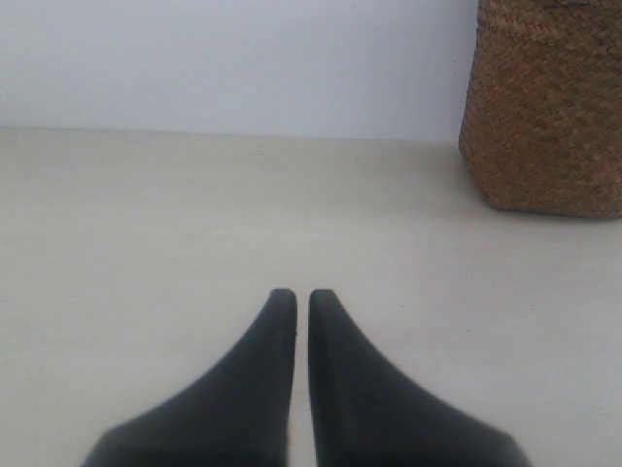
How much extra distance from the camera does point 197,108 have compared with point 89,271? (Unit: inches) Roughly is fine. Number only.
10
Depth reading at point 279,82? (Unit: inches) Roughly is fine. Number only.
26
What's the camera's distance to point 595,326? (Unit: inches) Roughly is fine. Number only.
15
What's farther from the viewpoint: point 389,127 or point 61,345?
point 389,127
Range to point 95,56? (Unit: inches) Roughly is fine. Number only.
26
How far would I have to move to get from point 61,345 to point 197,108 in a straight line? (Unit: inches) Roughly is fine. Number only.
17
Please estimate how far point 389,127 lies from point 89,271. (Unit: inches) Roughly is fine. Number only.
18
